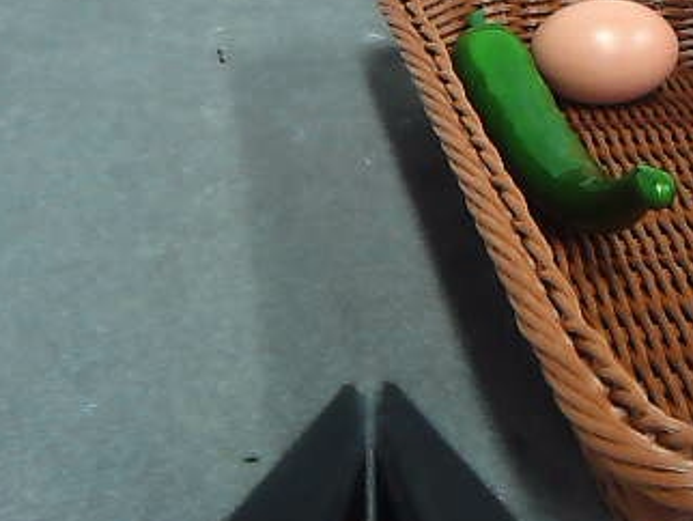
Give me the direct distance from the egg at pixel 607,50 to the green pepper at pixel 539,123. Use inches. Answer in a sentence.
Between the egg at pixel 607,50 and the green pepper at pixel 539,123, the distance is 2.5 in.
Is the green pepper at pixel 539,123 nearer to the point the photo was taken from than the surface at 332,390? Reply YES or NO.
NO
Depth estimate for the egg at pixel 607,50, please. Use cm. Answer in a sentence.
The egg at pixel 607,50 is at a depth of 37.9 cm.
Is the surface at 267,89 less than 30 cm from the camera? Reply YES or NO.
NO
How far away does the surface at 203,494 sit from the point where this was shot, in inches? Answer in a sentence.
From the lens, the surface at 203,494 is about 10.4 in away.
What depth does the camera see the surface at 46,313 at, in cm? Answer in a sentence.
The range from the camera to the surface at 46,313 is 32.0 cm.
